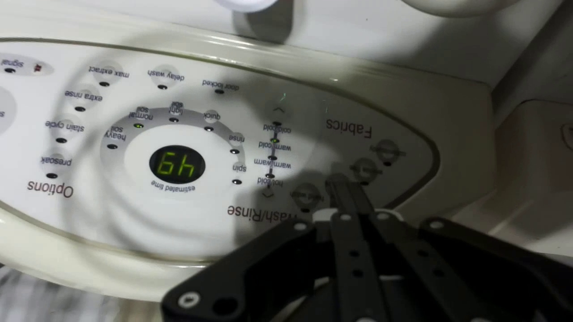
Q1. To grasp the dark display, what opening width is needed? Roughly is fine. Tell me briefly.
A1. Just about 3 cm.

